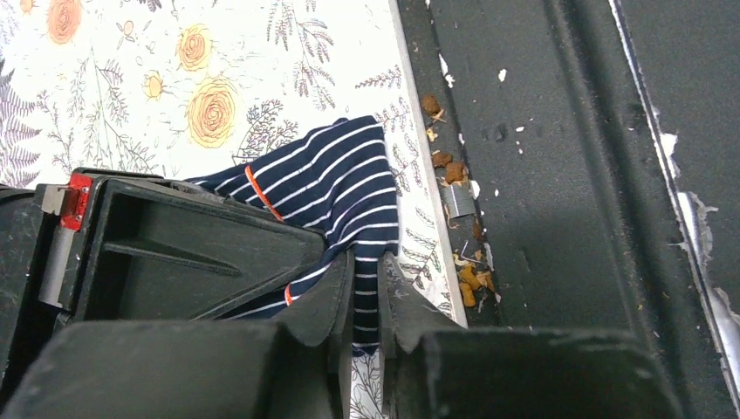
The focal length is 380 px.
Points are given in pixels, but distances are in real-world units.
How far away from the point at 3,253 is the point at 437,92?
0.169m

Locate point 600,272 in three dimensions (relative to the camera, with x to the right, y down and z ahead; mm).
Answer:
(77, 20, 125)

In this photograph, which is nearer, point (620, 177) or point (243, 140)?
point (620, 177)

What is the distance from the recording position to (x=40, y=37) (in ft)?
0.917

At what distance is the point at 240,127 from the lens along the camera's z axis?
0.637 feet

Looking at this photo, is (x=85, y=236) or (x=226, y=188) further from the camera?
(x=226, y=188)

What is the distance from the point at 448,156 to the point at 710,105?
0.083 metres

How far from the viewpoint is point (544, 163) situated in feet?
0.435

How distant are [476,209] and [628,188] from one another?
50 mm

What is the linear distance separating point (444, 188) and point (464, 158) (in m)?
0.016

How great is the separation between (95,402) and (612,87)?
15.0cm

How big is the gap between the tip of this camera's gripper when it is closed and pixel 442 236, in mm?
32

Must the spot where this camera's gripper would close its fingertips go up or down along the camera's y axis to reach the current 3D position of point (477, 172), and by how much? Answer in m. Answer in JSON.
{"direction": "up", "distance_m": 0.034}

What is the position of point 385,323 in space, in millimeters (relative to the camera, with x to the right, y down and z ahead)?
(3, 23, 79)

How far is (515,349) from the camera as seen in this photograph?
0.106ft

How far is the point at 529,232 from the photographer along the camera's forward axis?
0.442 feet

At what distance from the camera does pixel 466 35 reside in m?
0.145

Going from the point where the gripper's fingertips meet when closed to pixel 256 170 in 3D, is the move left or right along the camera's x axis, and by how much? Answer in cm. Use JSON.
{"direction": "left", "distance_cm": 4.9}

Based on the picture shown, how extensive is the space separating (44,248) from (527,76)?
0.183 m

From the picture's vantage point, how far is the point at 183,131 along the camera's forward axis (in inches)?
8.36

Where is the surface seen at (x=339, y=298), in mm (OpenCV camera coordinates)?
(-8, 21, 94)

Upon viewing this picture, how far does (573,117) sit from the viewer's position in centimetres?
12.9

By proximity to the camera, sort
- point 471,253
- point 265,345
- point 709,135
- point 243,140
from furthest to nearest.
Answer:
point 243,140 → point 471,253 → point 709,135 → point 265,345

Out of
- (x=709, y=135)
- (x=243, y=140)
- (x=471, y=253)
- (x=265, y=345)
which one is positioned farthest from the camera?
(x=243, y=140)

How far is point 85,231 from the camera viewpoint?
130mm

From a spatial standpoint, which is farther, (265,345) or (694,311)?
(694,311)

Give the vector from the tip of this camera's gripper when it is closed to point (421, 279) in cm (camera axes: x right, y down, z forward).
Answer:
(2.2, 0.8, 0.3)
